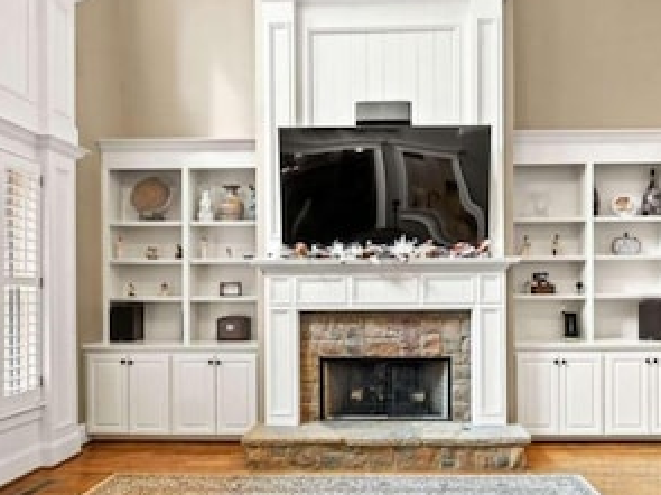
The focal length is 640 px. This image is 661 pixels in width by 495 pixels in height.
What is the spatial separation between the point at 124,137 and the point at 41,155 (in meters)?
1.41

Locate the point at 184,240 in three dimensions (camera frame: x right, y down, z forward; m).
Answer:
(-1.26, -0.03, 5.87)

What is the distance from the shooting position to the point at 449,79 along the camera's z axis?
5.44m

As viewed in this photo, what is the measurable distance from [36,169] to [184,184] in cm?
129

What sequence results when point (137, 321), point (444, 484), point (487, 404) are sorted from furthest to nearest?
1. point (137, 321)
2. point (487, 404)
3. point (444, 484)

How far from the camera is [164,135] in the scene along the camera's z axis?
6.31m

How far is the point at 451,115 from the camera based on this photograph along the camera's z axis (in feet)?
17.8

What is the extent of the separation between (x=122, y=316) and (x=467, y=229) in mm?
3107

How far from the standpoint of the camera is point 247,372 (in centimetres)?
540

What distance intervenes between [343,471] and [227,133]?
335 cm

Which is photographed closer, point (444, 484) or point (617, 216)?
point (444, 484)

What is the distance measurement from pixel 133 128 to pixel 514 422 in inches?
172

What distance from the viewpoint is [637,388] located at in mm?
5028

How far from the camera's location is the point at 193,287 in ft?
20.0

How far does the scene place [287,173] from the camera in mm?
5212

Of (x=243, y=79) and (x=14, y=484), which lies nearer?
(x=14, y=484)

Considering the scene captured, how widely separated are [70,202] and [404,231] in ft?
8.48

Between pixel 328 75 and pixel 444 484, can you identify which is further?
pixel 328 75

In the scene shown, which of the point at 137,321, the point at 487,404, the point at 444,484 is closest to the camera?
the point at 444,484

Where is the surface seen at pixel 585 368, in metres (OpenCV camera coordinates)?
(2.13, 1.01, 5.09)

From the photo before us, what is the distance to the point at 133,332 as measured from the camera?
582 cm

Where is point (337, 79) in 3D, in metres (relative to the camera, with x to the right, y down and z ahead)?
(0.08, -1.38, 5.56)

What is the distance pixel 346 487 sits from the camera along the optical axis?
403 centimetres
